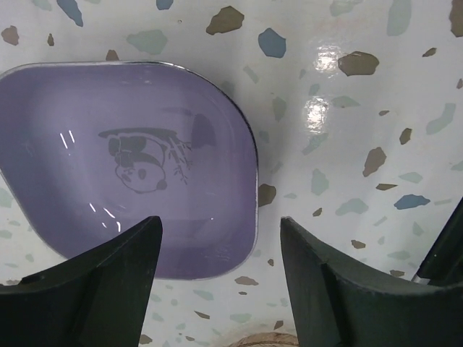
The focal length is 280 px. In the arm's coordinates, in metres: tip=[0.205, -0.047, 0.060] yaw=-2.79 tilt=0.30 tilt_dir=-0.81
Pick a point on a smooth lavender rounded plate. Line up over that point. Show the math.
Smooth lavender rounded plate: pixel (113, 144)
Spot straight below the gripper: (231, 174)
Error right in the picture: about -0.077 m
Error up in the picture: about 0.019 m
Picture right, in the arm's axes = (cos(yaw), sin(yaw)) = (cos(-2.79), sin(-2.79)) = (-0.939, -0.344)
Picture up, in the arm's axes = (-sin(yaw), cos(yaw)) = (0.344, -0.939)
Move = error right * picture right + error up * picture up = -0.077 * (-0.939, -0.344) + 0.019 * (0.344, -0.939) = (0.079, 0.009) m
Goal = tip + move = (0.205, -0.047) + (0.079, 0.009) = (0.284, -0.038) m
Distance to move = sqrt(0.079^2 + 0.009^2) = 0.080 m
Lined up already (within 0.02 m)? 0.080 >= 0.02, so no
